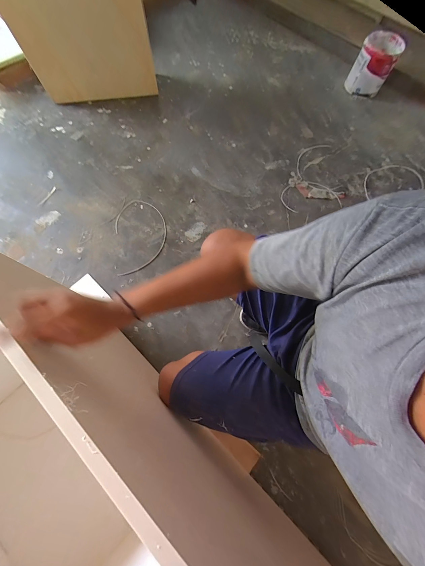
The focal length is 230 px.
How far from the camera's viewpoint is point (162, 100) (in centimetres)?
118.3

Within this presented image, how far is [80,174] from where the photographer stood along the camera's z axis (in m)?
1.042

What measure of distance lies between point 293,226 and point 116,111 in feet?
3.486

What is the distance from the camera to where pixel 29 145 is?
109.4 centimetres

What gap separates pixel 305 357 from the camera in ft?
1.433

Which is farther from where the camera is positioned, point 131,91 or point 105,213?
point 131,91

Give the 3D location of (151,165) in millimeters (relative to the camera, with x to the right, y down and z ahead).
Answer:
(-280, -537, 1059)

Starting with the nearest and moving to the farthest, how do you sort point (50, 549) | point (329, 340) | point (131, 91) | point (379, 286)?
1. point (379, 286)
2. point (329, 340)
3. point (50, 549)
4. point (131, 91)

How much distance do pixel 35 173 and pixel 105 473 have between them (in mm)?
1266

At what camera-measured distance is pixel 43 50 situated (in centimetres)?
104.9

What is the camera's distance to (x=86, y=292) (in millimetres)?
862

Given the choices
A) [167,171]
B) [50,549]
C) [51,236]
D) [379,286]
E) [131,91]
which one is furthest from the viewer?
[131,91]

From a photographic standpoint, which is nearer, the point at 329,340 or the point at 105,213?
the point at 329,340

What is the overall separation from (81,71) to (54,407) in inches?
61.11

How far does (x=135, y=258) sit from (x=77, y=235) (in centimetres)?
26.9

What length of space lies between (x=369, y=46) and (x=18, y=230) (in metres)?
1.823

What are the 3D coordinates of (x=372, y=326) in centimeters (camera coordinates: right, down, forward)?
(15.2, 4.2, 22.2)

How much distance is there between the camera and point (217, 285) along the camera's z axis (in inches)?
14.86

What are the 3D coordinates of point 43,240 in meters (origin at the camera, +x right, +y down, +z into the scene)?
(-0.674, -0.171, 0.927)

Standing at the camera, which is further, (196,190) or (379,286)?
(196,190)

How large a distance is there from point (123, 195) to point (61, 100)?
756mm

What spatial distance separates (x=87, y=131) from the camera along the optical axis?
1.129 m

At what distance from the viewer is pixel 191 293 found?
1.216 ft
